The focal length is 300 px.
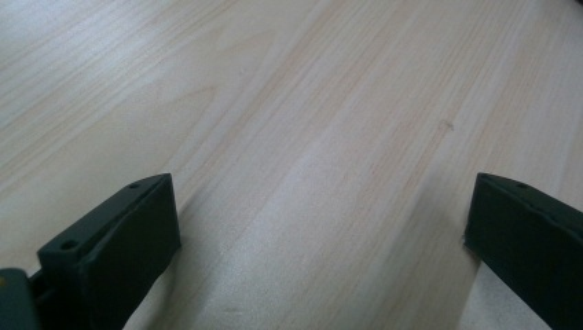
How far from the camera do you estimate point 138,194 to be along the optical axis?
0.232ft

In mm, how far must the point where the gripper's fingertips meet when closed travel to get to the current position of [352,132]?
24

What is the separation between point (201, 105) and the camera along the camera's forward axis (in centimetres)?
12.0

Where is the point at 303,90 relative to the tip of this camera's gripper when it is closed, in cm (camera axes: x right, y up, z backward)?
(-0.5, 3.9, -1.0)

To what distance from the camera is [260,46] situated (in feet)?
0.445

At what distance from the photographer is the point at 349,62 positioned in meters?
0.131

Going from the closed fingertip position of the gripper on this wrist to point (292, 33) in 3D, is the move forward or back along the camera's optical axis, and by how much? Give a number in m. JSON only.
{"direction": "forward", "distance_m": 0.026}

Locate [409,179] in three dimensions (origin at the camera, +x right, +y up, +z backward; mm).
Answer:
(42, -5, -106)

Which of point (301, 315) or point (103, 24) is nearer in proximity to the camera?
point (301, 315)

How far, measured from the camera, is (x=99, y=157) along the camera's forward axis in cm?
11.0

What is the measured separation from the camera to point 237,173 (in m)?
0.107

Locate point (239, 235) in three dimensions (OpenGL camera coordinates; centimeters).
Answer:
(-1.7, -2.3, -9.7)

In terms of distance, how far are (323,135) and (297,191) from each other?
2.5 cm

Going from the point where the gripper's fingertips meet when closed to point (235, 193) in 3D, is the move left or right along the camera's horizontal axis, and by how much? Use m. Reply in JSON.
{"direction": "left", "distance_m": 0.029}

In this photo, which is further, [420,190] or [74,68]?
[74,68]

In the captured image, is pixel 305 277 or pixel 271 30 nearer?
pixel 305 277

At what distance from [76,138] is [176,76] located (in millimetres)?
45

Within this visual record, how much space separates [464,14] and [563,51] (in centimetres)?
4.6

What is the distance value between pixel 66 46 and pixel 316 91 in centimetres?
11.7

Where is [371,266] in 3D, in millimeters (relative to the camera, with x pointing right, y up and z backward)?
(25, -31, -93)

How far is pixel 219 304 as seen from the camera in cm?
8.8

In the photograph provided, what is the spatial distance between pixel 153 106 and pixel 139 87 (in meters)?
0.013

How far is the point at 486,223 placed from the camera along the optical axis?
79 millimetres

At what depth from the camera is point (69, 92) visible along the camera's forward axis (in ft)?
0.404

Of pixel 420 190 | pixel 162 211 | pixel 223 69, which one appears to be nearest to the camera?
pixel 162 211

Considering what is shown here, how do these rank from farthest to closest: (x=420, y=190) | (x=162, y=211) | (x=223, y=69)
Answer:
(x=223, y=69) > (x=420, y=190) > (x=162, y=211)
